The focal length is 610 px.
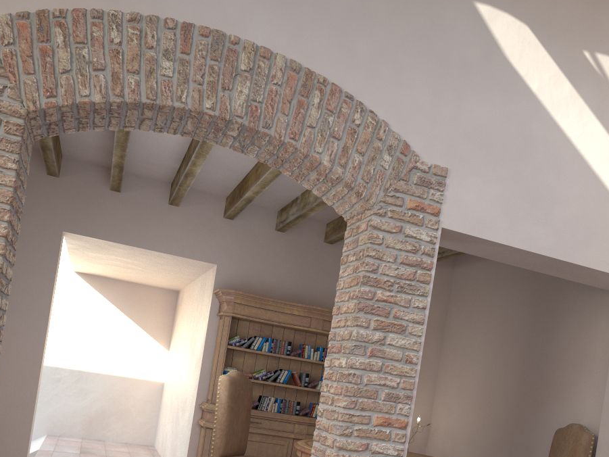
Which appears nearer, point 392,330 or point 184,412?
point 392,330

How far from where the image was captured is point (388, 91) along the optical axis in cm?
370

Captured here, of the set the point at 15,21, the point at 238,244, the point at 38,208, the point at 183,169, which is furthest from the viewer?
the point at 238,244

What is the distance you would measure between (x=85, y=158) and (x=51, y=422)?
13.4ft

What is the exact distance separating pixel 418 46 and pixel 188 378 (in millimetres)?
4219

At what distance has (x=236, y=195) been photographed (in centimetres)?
577

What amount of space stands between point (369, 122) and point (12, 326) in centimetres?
376

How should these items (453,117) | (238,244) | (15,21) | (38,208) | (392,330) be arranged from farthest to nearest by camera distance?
(238,244), (38,208), (453,117), (392,330), (15,21)

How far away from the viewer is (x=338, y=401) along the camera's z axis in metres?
3.34

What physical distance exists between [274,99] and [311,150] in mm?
313

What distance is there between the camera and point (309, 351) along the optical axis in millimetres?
6070

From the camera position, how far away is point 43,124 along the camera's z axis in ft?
10.7

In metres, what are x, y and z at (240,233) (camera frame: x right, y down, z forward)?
(-0.63, 0.06, 6.29)

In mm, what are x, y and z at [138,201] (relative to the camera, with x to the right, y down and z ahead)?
(-1553, -231, 6029)

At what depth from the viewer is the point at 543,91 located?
160 inches

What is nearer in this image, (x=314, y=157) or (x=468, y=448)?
(x=314, y=157)

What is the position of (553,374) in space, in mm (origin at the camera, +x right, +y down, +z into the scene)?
(2116, 1210, 5031)

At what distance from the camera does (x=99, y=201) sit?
591 cm

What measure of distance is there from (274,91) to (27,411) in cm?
378

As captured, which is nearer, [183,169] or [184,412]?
[183,169]

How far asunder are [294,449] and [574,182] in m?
3.46

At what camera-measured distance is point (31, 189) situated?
5744 millimetres

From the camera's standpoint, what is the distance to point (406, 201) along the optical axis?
3.61 metres
